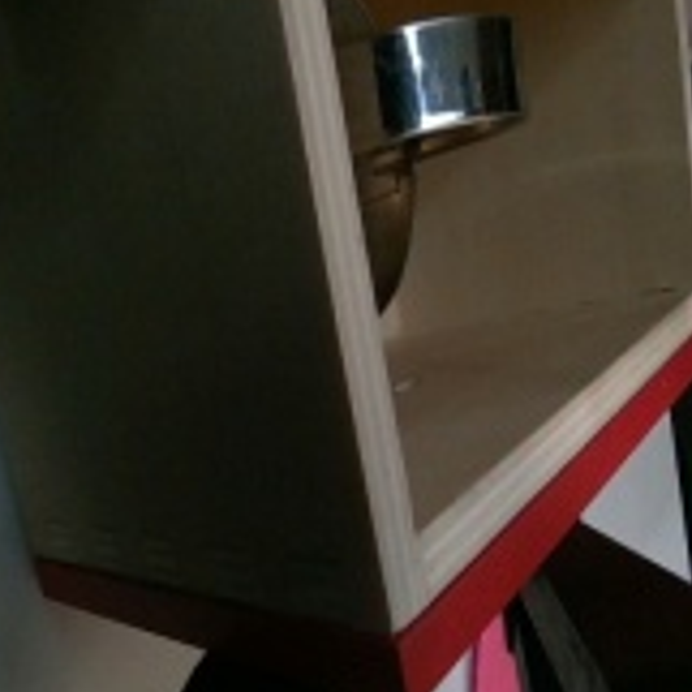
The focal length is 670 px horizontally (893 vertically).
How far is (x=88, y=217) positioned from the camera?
3.41 inches

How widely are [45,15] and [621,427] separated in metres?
0.09

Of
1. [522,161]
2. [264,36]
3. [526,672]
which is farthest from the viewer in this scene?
[522,161]

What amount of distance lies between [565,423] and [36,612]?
0.10m

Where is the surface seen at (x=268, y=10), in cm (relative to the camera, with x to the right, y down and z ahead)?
(-0.6, -2.1, 5.9)

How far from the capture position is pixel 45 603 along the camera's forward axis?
131 millimetres

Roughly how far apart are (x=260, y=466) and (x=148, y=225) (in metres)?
0.02

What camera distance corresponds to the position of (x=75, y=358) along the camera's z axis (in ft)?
0.32

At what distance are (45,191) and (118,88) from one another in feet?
0.07

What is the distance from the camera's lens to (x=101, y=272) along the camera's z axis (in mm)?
87

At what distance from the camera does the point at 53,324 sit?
0.324ft

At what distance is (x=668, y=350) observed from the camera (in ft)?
0.38

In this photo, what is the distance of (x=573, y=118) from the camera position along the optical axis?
14.0cm

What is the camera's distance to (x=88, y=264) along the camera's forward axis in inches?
3.50

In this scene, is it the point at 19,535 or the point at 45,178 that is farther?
the point at 19,535

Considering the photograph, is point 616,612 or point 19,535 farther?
point 19,535

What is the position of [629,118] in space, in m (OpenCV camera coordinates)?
(0.057, -0.034, 0.133)
